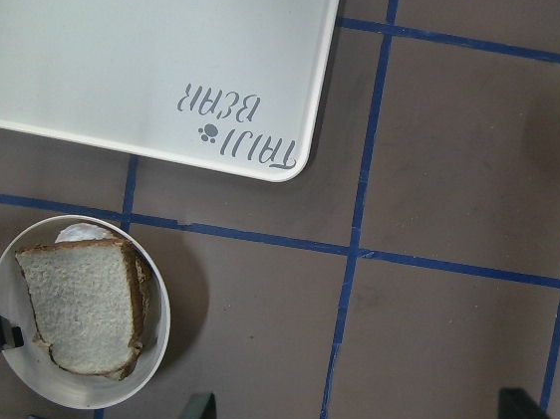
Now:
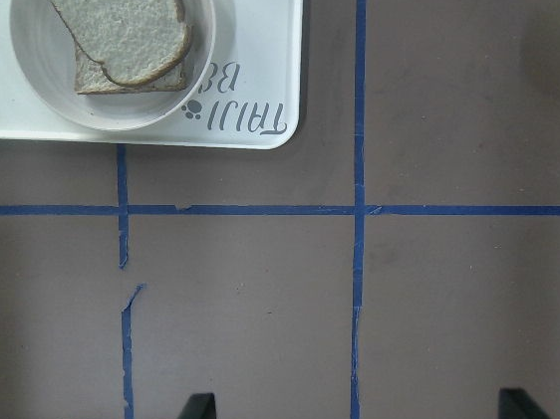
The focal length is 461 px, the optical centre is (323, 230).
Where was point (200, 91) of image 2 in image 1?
[219, 117]
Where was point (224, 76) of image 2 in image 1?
[244, 106]
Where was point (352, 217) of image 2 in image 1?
[344, 257]
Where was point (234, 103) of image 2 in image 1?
[249, 133]
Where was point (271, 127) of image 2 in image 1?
[281, 162]
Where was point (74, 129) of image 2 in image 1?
[92, 134]
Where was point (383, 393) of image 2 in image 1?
out of view
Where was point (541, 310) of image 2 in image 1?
[510, 372]
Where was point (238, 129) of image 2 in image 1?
[249, 159]
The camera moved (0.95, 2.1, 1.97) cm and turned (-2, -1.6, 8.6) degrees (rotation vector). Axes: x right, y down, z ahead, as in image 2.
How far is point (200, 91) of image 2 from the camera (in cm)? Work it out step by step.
Match in image 1: (219, 117)
Lens distortion: small
With the camera's turn undone = (219, 117) rotated by (2, 1.6, -8.6) degrees = (215, 117)
Shift in y = 117 - 91 = 26 px
Pixels from centre = 117 - 230 = -113 px
Depth = (focal length × move down - pixels from centre × move ahead) / shift = (461 × 2.1 - (-113) × 1.97) / 26 = (968.1 - (-222.61)) / 26 = 1190.71 / 26 = 45.8 cm
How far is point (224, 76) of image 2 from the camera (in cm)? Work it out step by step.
Match in image 1: (244, 106)
Lens distortion: small
With the camera's turn undone = (244, 106) rotated by (2, 1.6, -8.6) degrees = (238, 102)
Shift in y = 102 - 76 = 26 px
Pixels from centre = 102 - 230 = -128 px
Depth = (focal length × move down - pixels from centre × move ahead) / shift = (461 × 2.1 - (-128) × 1.97) / 26 = (968.1 - (-252.16)) / 26 = 1220.26 / 26 = 46.9 cm
